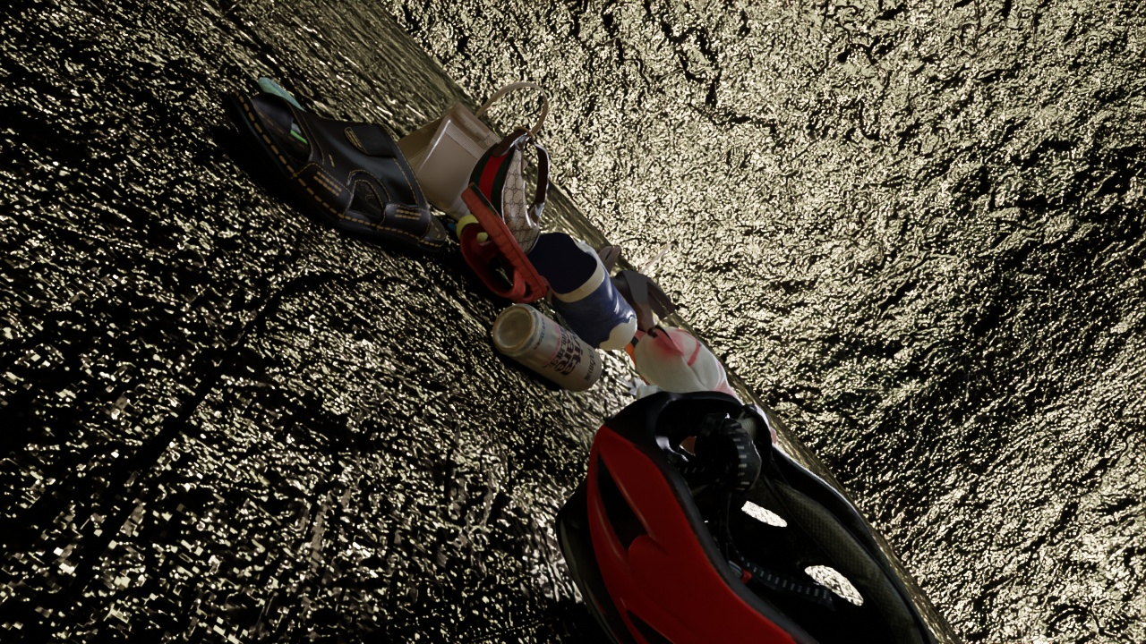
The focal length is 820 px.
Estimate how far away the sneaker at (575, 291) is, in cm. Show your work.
Opposite edges: (543, 233), (620, 350)
True size parallel to the image plane: about 18.4 cm
Apparent size = sqrt((620 - 543)^2 + (350 - 233)^2) = 140 px
Distance from the camera = focal length * true size / apparent size = 820 * 18.4 / 140 = 107.8 cm
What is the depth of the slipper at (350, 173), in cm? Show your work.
Opposite edges: (230, 95), (447, 244)
True size parallel to the image plane: about 22.8 cm
Apparent size = sqrt((447 - 230)^2 + (244 - 95)^2) = 263 px
Distance from the camera = focal length * true size / apparent size = 820 * 22.8 / 263 = 71.1 cm
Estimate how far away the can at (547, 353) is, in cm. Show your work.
Opposite edges: (496, 318), (600, 377)
True size parallel to the image plane: about 12.2 cm
Apparent size = sqrt((600 - 496)^2 + (377 - 318)^2) = 120 px
Distance from the camera = focal length * true size / apparent size = 820 * 12.2 / 120 = 83.4 cm
